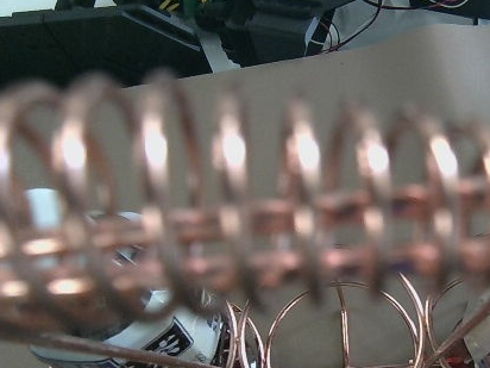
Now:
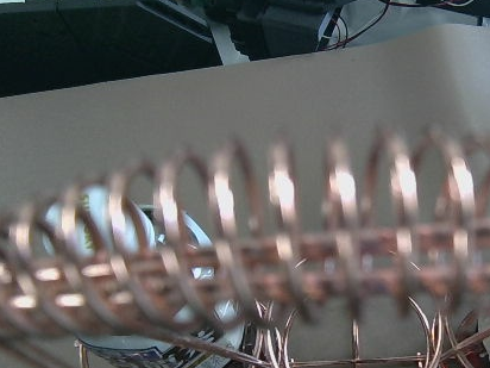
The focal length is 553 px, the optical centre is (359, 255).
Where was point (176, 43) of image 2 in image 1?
[164, 52]
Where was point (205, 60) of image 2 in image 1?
[194, 68]
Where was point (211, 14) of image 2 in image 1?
[201, 24]
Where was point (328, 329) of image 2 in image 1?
[318, 337]
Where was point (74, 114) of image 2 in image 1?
hidden
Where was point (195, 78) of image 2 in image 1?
[183, 86]
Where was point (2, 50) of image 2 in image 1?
out of view
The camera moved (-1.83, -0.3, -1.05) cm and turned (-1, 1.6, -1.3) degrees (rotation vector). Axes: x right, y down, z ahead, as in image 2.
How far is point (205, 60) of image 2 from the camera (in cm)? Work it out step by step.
In image 1: (194, 68)
Lens distortion: small
Without the rotation = (194, 68) rotated by (1, -1.6, 1.3) degrees = (180, 52)
Parallax in x = 180 - 205 = -25 px
Pixels from centre = 180 - 359 = -179 px
Depth = (focal length * move right - pixels from centre * move ahead) / parallax = (553 * (-1.83) - (-179) * (-1.05)) / (-25) = (-1011.99 - 187.95) / (-25) = -1199.94 / (-25) = 48.0 cm
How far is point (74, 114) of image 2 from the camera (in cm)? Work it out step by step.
In image 1: hidden, so can't triangulate
Depth ≈ 44.0 cm
